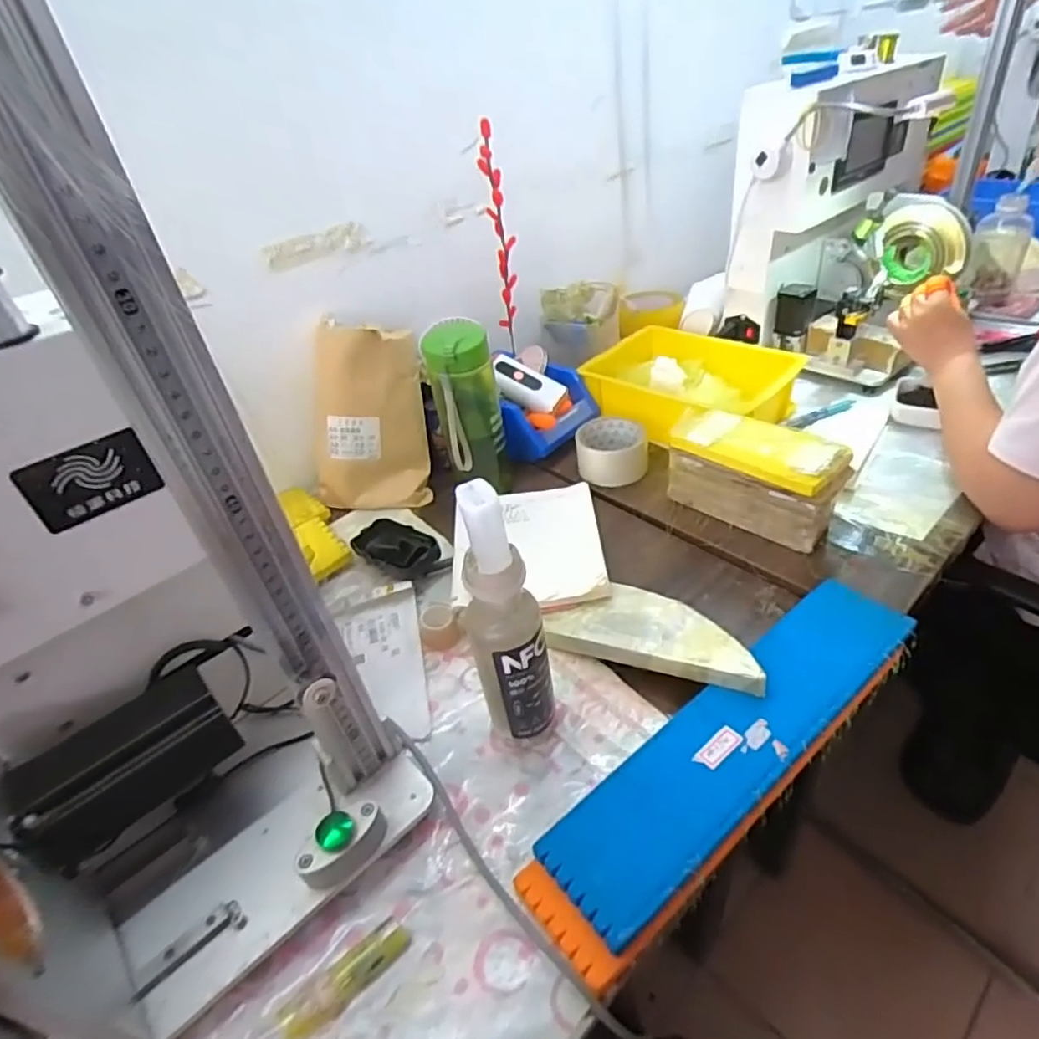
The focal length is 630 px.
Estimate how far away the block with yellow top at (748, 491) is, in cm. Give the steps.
Endpoints: (669, 441), (834, 504)
True size: about 17.8 cm
Size in the image = sqrt((834 - 669)^2 + (504 - 441)^2) = 177 px
Distance from the camera = focal length * true size / size in the image = 630 * 17.8 / 177 = 63.4 cm
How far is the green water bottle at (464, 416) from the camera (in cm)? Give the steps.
Endpoints: (464, 318), (498, 492)
True size: about 19.5 cm
Size in the image = sqrt((498 - 464)^2 + (492 - 318)^2) = 177 px
Distance from the camera = focal length * true size / size in the image = 630 * 19.5 / 177 = 69.4 cm
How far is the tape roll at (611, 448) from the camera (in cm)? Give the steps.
Endpoints: (575, 452), (649, 452)
True size: about 8.8 cm
Size in the image = 649 - 575 = 74 px
Distance from the camera = focal length * true size / size in the image = 630 * 8.8 / 74 = 74.9 cm
